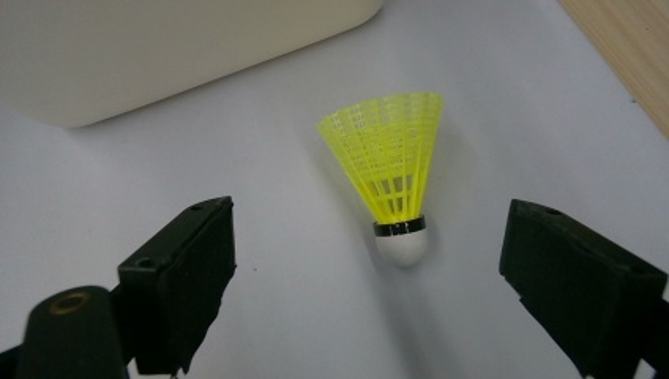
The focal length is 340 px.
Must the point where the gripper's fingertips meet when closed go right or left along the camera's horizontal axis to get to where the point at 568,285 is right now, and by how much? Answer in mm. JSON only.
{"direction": "right", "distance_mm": 42}

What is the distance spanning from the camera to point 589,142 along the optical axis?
0.20 metres

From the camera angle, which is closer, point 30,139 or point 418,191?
point 418,191

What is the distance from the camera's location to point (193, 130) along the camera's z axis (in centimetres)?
22.0

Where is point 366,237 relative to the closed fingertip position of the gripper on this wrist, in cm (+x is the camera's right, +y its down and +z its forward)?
(1.0, 2.0, 7.9)

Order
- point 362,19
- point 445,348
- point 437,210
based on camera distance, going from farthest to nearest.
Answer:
point 362,19
point 437,210
point 445,348

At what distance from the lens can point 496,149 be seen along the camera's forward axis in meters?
0.20

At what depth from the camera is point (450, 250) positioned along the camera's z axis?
0.612 ft

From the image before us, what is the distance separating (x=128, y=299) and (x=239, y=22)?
0.528 ft

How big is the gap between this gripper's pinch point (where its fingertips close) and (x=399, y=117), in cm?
8.1

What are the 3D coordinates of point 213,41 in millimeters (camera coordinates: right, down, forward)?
(-66, -81, 188)

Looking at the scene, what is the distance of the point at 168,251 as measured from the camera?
0.07m

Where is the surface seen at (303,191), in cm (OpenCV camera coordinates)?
(-1.8, 0.2, 20.2)

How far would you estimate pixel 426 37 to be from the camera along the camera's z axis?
0.23m

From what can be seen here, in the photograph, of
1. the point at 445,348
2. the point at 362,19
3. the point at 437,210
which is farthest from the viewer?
the point at 362,19

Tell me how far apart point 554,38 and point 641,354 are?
218 mm

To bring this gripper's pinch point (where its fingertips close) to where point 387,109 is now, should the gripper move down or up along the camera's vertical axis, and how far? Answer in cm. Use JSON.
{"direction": "up", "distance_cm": 4.8}

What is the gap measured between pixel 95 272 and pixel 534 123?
0.27 m

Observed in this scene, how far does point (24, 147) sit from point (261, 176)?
16.4 cm

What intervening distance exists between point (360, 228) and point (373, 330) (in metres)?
0.05

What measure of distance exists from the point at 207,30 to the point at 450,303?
0.628 feet

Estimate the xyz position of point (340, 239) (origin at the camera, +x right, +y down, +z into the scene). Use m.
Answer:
(0.003, 0.028, 0.193)

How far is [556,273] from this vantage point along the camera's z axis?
0.254 ft

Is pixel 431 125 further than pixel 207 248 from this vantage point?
Yes

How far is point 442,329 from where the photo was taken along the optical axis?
17.5cm

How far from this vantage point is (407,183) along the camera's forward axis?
0.587ft
